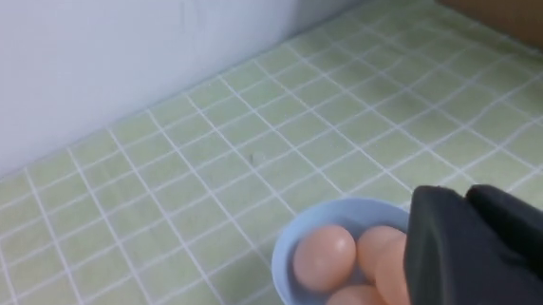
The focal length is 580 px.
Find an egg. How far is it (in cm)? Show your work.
Position in the image: (325, 255)
Opposite edges: (300, 283), (350, 233)
Size in the image = sqrt((350 - 300)^2 + (283 - 233)^2) = 71 px
Physical size ≈ 5.1 cm
Depth = focal length * physical size / size in the image = 580 * 5.1 / 71 = 41.7 cm
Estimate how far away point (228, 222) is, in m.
0.528
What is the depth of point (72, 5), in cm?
57.2
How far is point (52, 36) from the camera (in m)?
0.578
